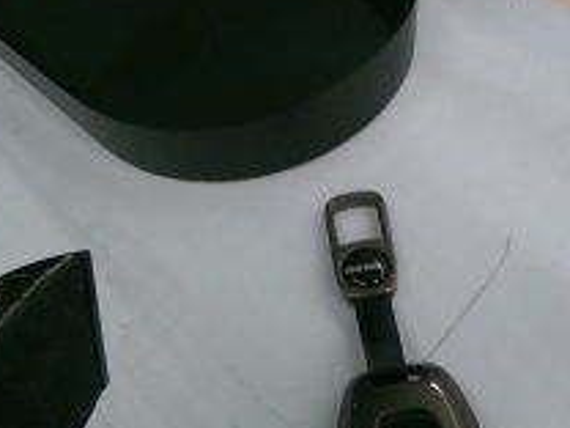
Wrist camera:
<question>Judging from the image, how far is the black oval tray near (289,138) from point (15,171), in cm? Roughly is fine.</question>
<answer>12 cm</answer>
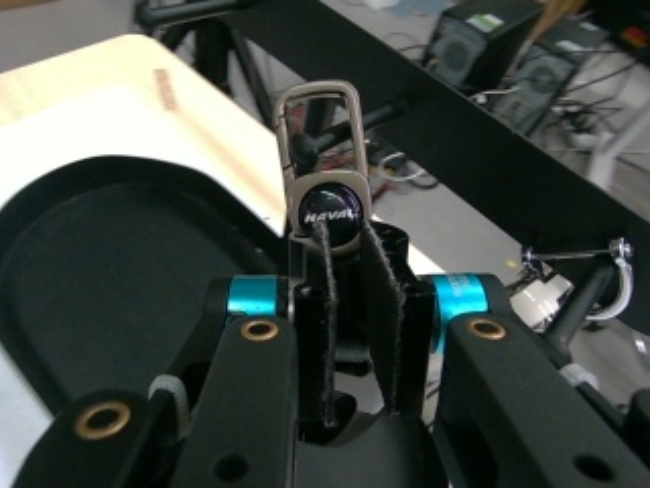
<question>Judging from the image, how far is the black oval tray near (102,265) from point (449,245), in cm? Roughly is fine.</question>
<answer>106 cm</answer>
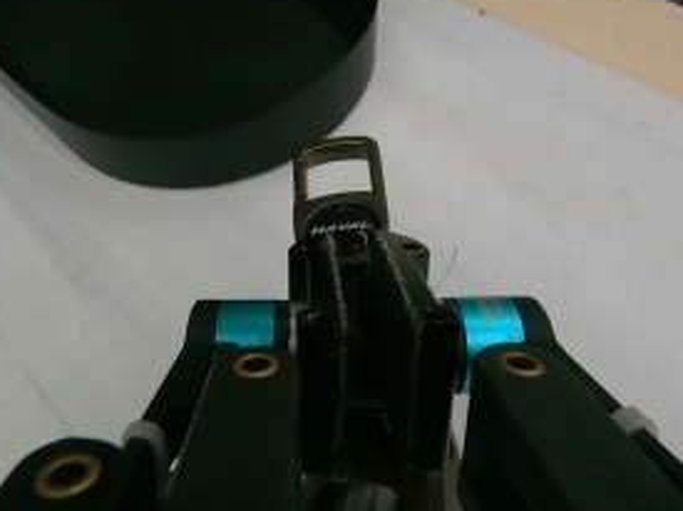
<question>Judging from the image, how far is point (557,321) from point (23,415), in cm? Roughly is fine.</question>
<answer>17 cm</answer>
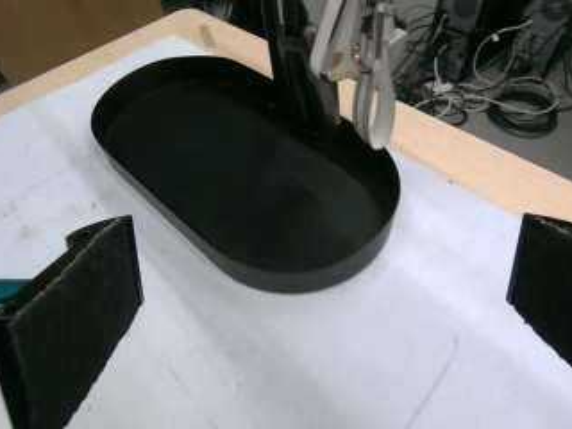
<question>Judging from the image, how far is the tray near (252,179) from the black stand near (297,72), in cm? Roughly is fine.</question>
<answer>9 cm</answer>
